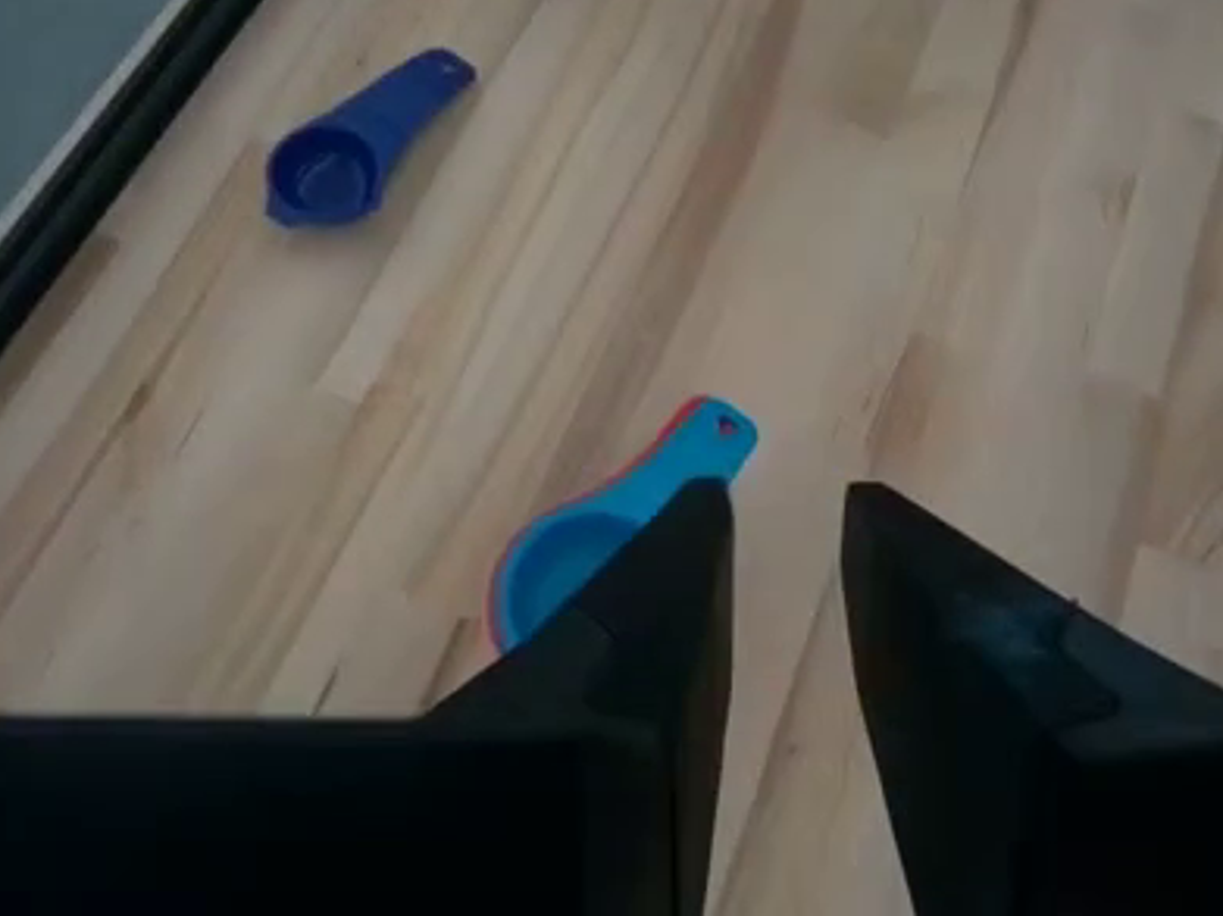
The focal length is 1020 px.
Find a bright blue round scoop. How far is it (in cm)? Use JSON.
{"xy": [564, 545], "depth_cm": 40.9}
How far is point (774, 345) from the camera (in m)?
0.508
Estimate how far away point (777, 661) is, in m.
0.454
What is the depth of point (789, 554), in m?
0.472
